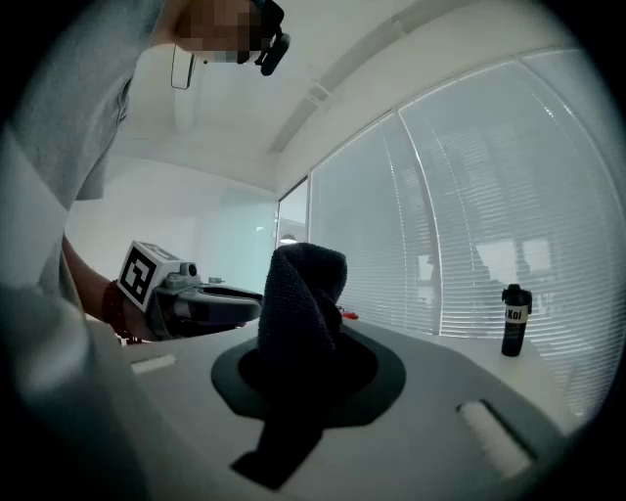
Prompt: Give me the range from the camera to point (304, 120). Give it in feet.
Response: 6.2 feet.

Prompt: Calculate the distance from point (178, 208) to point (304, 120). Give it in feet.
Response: 7.3 feet.

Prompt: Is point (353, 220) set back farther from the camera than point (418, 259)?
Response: Yes.

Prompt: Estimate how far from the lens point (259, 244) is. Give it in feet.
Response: 7.1 feet.

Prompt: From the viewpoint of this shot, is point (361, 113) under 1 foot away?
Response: No.

